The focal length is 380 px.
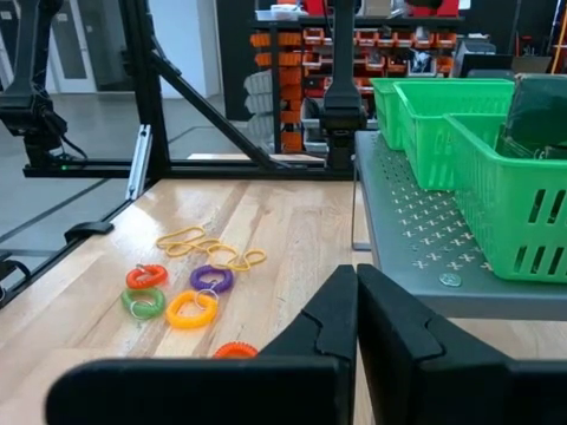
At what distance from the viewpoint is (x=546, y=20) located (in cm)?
337.4

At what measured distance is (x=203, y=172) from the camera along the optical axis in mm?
758

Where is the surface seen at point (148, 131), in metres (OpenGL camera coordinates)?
(-0.247, 0.149, -0.726)

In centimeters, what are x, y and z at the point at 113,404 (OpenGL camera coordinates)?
(-1.6, -1.8, -3.7)

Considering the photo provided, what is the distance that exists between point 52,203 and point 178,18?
2.457m

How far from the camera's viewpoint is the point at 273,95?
8.159 feet

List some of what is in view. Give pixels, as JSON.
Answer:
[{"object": "rings", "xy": [178, 294]}]

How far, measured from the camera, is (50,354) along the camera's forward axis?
0.351 m

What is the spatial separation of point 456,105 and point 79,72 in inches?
224.51

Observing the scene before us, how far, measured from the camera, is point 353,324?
0.228 ft

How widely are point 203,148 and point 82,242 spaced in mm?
2729

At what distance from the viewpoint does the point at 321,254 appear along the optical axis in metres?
0.495

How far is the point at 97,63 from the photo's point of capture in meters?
5.006

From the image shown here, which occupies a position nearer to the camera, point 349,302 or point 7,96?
point 349,302

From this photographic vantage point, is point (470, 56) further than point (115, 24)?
No

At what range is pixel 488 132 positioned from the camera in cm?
22.8

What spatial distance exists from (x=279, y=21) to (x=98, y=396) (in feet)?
8.313

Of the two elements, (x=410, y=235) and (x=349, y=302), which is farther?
(x=410, y=235)
